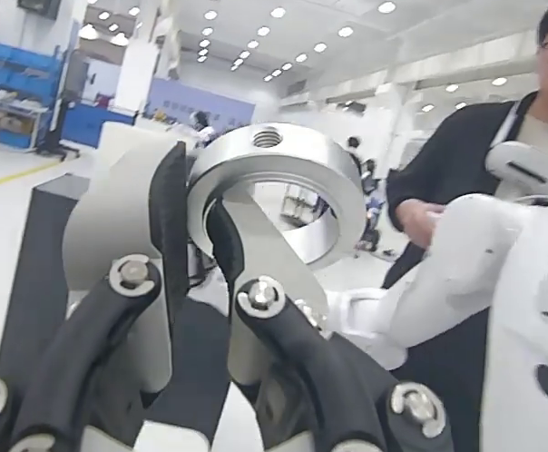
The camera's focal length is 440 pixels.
| measured depth of point (6, 266) | 2.741 meters. |
| real distance point (47, 385) to point (265, 294) | 0.042 meters. |
| point (370, 425) distance from viewpoint | 0.072 meters. |
| distance from camera to point (8, 21) | 5.918 meters. |
| distance from point (8, 21) to point (6, 266) | 5.262 meters. |
| point (139, 180) to point (370, 425) straight line | 0.067 meters. |
| point (265, 294) depth from viewpoint | 0.088 meters. |
